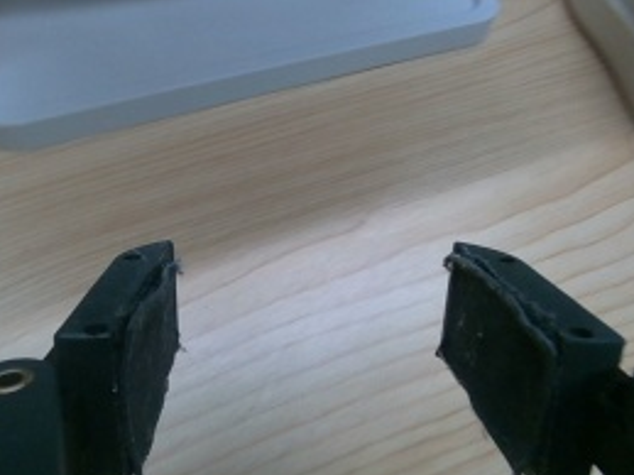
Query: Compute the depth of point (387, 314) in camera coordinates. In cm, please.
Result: approx. 17.1cm
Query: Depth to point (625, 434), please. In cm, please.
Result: approx. 7.1cm
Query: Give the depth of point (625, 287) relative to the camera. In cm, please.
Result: approx. 19.4cm
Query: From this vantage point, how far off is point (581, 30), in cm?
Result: approx. 28.6cm
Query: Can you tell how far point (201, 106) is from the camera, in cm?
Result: approx. 20.9cm
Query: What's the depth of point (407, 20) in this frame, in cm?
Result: approx. 25.0cm
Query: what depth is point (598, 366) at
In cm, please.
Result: approx. 7.4cm
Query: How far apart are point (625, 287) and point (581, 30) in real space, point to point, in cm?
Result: approx. 15.5cm
